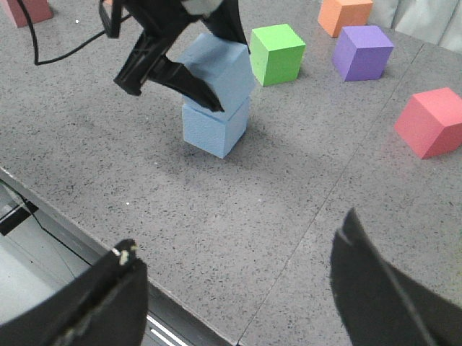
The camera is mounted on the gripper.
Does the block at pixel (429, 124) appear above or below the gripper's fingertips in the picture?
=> above
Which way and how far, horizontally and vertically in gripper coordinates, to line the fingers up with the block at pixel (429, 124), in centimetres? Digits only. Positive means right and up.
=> 24.2, -3.8
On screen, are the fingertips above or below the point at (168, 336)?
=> above
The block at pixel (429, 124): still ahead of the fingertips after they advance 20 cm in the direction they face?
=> yes
